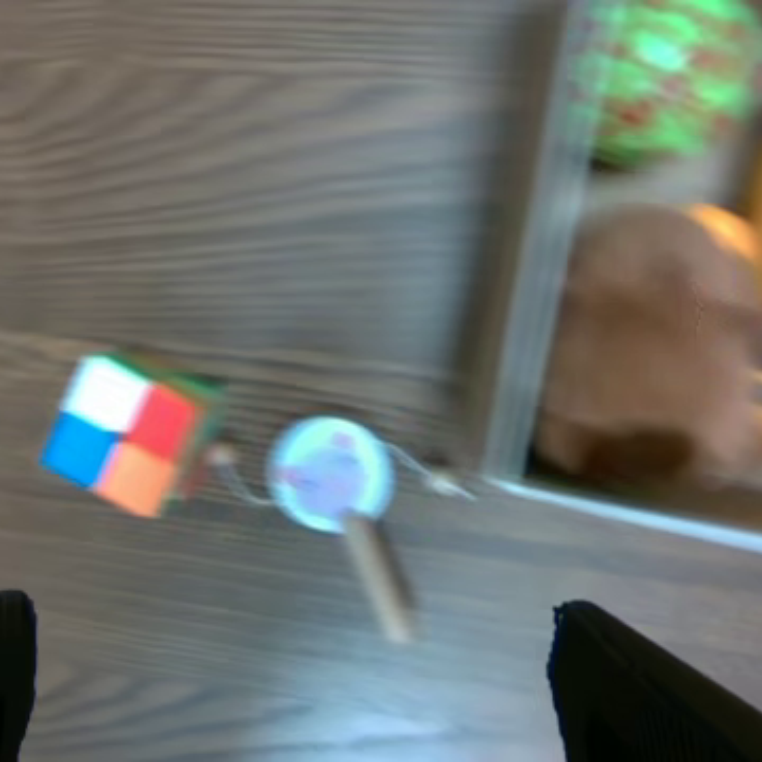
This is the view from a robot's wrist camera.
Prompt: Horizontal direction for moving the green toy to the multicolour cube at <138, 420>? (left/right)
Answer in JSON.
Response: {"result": "left"}

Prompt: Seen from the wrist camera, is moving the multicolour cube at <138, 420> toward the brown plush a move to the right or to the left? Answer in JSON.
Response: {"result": "right"}

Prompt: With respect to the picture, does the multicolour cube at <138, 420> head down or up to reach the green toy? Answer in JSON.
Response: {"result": "up"}

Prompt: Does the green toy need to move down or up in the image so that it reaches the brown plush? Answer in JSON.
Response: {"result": "down"}

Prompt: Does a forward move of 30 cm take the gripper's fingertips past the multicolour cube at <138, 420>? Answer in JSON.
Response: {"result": true}

